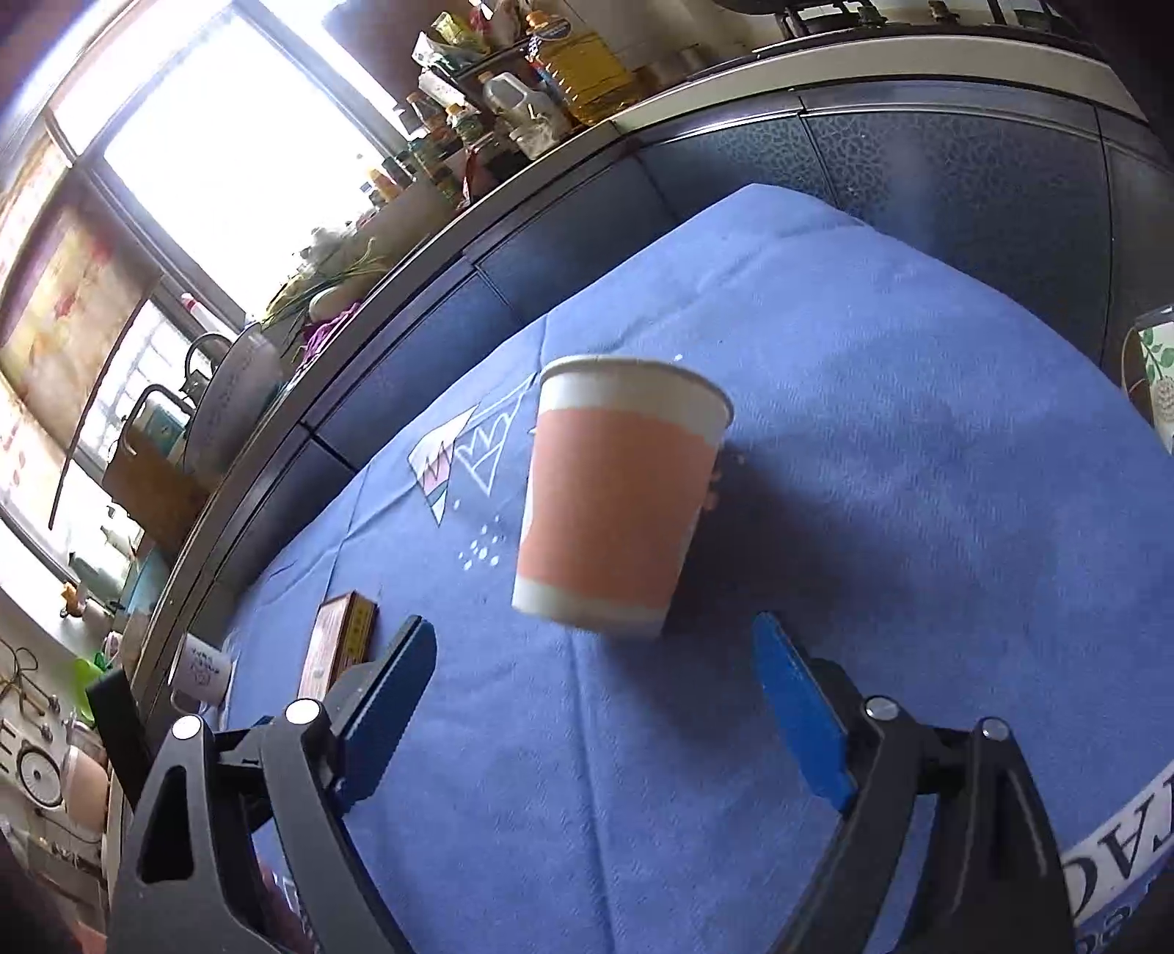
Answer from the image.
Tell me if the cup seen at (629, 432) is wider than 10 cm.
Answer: No
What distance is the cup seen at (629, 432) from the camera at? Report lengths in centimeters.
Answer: 12.4 cm
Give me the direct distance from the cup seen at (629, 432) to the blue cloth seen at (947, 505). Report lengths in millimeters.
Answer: 107 mm
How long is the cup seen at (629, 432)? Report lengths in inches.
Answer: 3.2 in
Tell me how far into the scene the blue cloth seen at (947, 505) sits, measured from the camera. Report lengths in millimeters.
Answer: 113 mm
